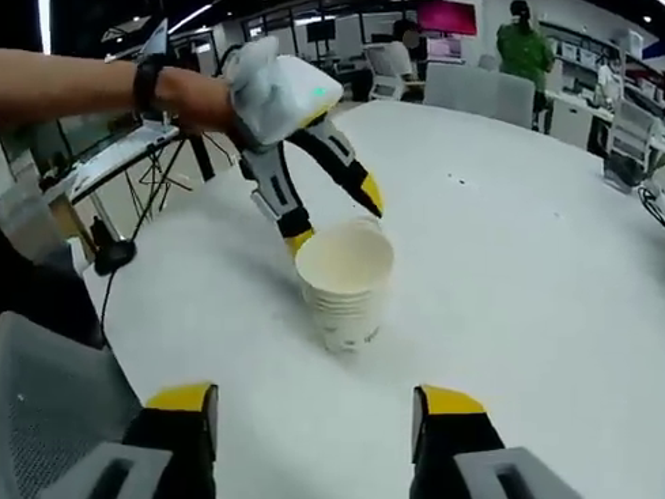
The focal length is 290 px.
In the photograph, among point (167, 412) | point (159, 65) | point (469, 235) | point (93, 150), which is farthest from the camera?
point (93, 150)

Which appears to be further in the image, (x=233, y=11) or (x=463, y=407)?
(x=233, y=11)

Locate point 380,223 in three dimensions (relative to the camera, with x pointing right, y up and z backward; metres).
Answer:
(0.073, 0.039, -0.431)

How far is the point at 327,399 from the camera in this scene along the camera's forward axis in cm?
23.7

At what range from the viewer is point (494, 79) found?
0.799 m

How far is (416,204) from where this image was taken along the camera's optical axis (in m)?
0.465

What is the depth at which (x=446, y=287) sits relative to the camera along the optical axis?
323 mm

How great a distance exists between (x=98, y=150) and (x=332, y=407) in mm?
5869

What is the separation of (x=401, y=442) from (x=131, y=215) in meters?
2.573

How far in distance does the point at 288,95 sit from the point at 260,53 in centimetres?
3.8

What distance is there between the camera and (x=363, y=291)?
19.8 cm

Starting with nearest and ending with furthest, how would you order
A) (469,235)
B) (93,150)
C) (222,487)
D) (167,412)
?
(167,412)
(222,487)
(469,235)
(93,150)

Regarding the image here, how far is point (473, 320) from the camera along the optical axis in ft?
0.930

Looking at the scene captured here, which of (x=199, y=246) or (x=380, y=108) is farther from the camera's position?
(x=380, y=108)

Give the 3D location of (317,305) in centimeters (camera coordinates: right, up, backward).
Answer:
(-1.1, -4.3, -21.7)

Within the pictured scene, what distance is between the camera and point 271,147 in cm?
23.0

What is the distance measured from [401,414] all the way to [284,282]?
8.33 inches

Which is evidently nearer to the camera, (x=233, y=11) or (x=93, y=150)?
(x=93, y=150)

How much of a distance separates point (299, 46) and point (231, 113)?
5641mm

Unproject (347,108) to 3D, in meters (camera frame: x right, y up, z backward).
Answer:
(0.225, 1.898, -3.507)

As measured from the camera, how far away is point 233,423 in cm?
21.9

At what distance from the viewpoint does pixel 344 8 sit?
3.770m

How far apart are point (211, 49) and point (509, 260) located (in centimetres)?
633.9
